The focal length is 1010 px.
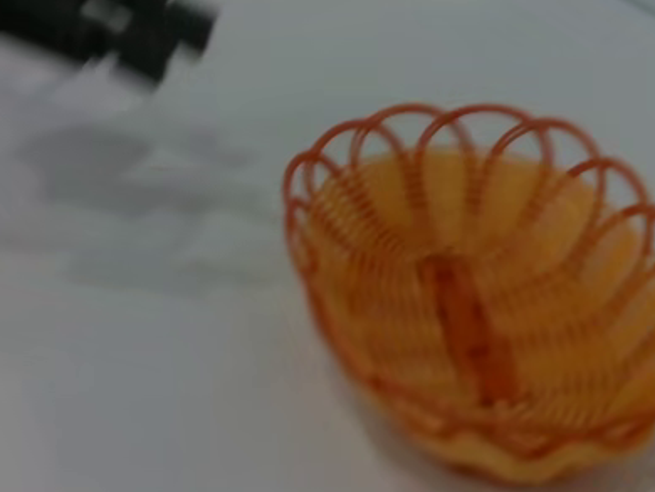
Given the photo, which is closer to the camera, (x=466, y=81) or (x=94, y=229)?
(x=94, y=229)

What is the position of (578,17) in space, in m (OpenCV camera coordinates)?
(0.146, -0.134, 0.605)

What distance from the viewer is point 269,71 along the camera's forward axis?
0.54m

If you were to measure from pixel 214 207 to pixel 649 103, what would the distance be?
23.0 centimetres

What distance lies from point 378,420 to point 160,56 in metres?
0.15

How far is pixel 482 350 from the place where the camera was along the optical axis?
1.146ft

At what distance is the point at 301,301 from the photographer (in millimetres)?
380

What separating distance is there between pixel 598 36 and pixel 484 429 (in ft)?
1.19

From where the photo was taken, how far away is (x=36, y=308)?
37.4cm

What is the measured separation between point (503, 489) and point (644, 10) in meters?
0.40

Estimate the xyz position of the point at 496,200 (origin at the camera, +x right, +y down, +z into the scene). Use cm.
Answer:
(6.5, -1.8, 39.7)

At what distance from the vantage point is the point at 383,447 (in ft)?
1.05

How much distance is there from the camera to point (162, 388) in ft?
1.11

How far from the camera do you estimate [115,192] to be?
0.44 metres

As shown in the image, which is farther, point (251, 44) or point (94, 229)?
point (251, 44)

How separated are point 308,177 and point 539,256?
0.10 meters

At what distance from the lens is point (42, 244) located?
0.41 metres

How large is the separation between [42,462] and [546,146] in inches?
10.22

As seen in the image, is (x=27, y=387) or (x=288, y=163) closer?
(x=27, y=387)

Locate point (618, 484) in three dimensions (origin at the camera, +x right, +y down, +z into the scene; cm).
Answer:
(8.6, 7.1, 30.9)

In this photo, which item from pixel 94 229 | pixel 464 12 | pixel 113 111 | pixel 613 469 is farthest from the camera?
pixel 464 12

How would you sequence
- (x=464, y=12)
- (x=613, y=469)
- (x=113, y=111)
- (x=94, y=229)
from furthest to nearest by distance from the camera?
(x=464, y=12) > (x=113, y=111) > (x=94, y=229) > (x=613, y=469)

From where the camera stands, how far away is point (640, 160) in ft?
1.53
